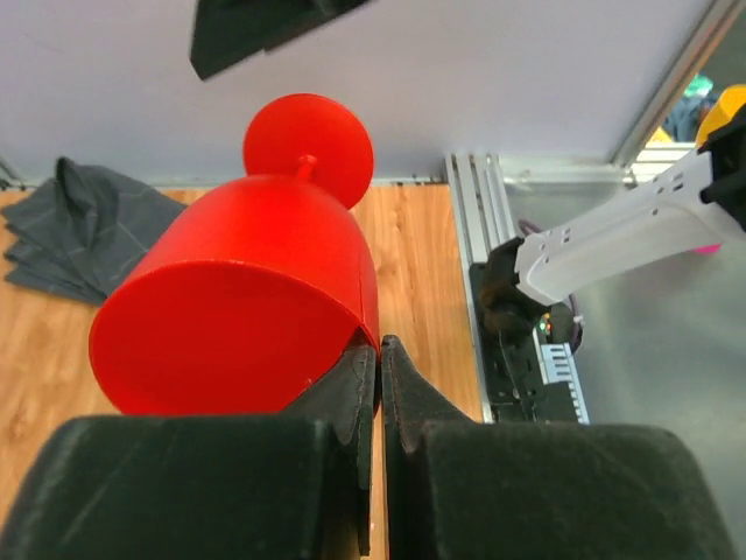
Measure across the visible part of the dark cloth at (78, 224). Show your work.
True span ≈ 19.8 cm
Edges: (27, 286), (121, 175)
Span in the image = sqrt((121 - 27)^2 + (286 - 175)^2) = 145 px
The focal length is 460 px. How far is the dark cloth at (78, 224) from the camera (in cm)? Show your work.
Distance = focal length * true span / span in the image = 460 * 19.8 / 145 = 62.8 cm
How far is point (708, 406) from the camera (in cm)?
56.2
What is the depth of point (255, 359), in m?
0.17
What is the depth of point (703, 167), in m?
0.32
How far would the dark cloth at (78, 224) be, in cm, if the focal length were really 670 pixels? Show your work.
Distance = focal length * true span / span in the image = 670 * 19.8 / 145 = 91.5 cm
